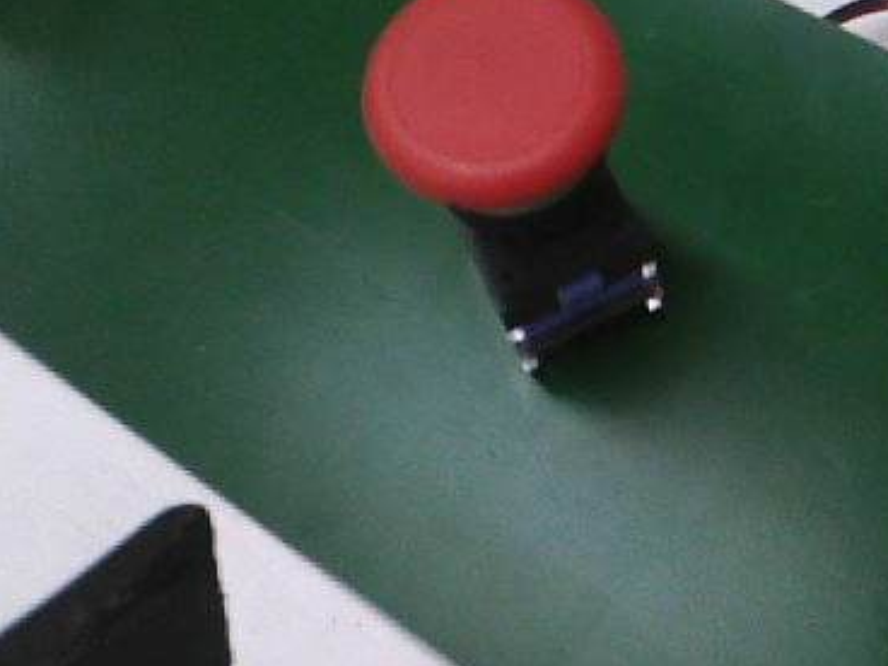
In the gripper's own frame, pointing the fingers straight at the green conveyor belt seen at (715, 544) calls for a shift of 0.6 inches to the right and 2.0 inches down.
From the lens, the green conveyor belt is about 8.3 inches away.
